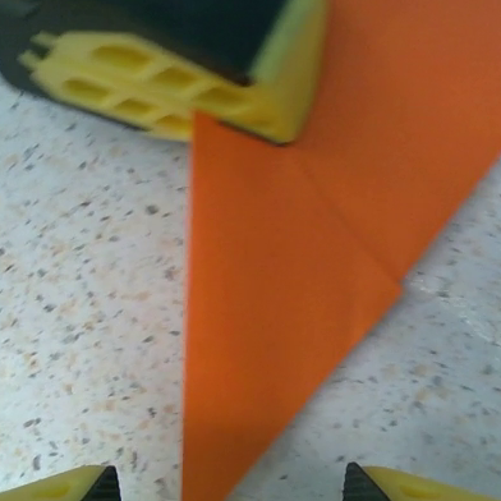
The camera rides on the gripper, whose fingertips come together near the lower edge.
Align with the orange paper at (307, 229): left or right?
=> Right
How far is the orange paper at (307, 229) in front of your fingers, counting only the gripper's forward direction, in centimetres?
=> 6.2 cm
